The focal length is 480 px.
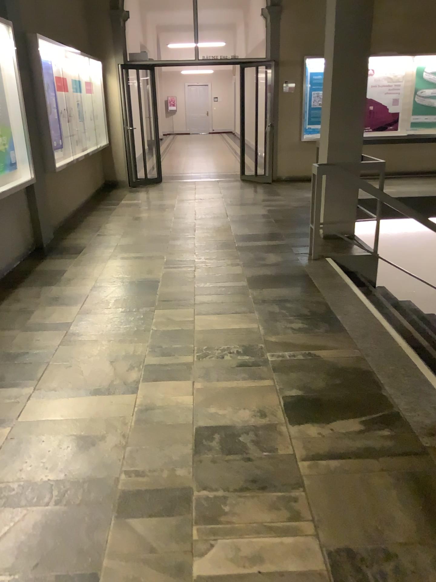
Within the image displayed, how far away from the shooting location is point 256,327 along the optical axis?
3.36 meters

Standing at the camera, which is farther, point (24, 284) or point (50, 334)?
point (24, 284)

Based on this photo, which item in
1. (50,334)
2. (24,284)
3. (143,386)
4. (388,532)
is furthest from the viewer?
(24,284)

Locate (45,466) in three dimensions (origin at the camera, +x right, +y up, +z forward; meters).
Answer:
(-0.74, -0.79, 2.09)

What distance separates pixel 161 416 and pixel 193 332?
0.95 m

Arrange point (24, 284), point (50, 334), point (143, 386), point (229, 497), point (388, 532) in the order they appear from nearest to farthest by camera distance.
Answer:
point (388, 532) → point (229, 497) → point (143, 386) → point (50, 334) → point (24, 284)

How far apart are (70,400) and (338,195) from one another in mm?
3303

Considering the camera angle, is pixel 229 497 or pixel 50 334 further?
pixel 50 334

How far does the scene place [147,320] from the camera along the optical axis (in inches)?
137

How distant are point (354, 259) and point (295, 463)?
303 cm

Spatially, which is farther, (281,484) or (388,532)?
(281,484)

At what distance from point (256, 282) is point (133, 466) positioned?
2.38 m

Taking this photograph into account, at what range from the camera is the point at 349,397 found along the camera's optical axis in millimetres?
2531

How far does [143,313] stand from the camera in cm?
360

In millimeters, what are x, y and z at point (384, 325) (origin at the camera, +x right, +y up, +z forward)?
(1176, -285, 3393)

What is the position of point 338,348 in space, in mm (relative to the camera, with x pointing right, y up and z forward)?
(772, -402, 3062)

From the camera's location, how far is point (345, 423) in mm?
2328

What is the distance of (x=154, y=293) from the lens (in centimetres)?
398

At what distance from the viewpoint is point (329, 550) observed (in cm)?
167

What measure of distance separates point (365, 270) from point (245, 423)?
9.28ft

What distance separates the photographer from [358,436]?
2.23m

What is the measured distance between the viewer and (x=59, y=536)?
1741mm

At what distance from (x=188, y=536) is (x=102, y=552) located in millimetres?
303
